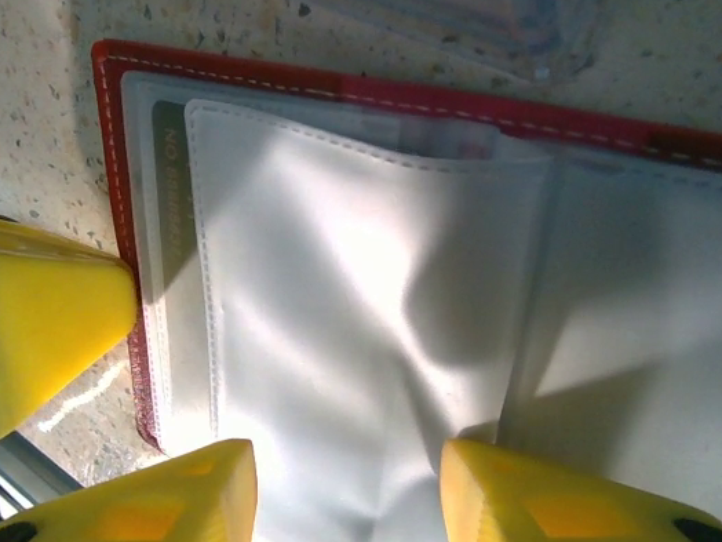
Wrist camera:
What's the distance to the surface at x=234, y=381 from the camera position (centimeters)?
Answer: The surface at x=234, y=381 sits about 11.4 centimeters away.
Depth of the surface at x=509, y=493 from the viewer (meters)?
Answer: 0.071 meters.
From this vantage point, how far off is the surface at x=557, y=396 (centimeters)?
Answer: I'd say 8.2 centimeters.
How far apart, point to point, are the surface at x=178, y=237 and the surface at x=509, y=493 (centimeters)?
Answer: They're about 7.5 centimeters apart.
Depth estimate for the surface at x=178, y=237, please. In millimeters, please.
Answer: Looks like 106 millimeters.
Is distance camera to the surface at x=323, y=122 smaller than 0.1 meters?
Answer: yes
